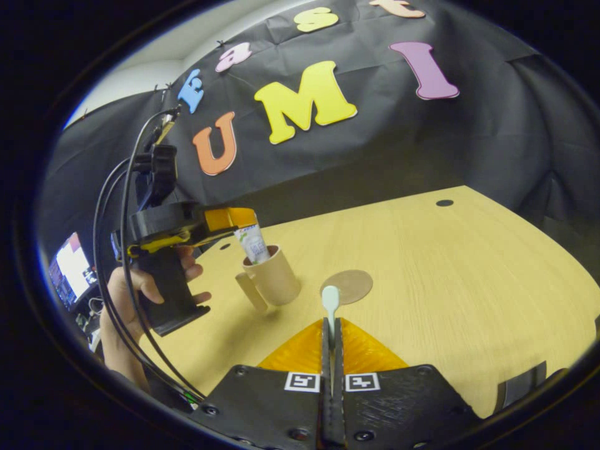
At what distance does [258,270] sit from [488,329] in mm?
332

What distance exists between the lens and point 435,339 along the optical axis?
14.7 cm

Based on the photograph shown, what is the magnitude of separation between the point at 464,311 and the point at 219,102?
4.076 feet

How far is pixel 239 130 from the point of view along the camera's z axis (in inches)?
31.44

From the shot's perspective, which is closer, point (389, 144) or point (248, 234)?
point (248, 234)

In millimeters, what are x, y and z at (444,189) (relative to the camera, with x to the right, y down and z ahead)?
(509, -154, 570)

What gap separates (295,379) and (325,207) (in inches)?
28.73

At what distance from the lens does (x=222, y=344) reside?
26.7 centimetres

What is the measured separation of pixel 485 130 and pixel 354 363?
803mm

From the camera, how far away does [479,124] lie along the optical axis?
1.250 feet

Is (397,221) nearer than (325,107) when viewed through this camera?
Yes

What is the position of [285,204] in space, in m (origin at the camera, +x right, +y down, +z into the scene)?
(-0.059, -0.094, 0.819)

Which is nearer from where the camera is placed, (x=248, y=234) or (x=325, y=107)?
(x=248, y=234)

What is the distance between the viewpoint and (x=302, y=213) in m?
0.814

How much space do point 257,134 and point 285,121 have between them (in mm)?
147

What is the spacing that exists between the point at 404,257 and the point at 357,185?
0.423 meters

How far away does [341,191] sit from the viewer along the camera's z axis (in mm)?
716

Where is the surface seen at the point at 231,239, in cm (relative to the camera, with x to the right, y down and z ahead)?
(-33.4, 7.4, 93.1)

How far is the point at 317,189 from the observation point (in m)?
0.743

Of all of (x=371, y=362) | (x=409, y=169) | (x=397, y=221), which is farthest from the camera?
(x=409, y=169)

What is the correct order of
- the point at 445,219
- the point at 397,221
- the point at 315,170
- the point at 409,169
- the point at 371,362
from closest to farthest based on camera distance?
the point at 371,362 < the point at 445,219 < the point at 397,221 < the point at 409,169 < the point at 315,170

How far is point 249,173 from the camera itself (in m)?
0.829

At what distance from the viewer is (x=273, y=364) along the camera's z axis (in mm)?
82
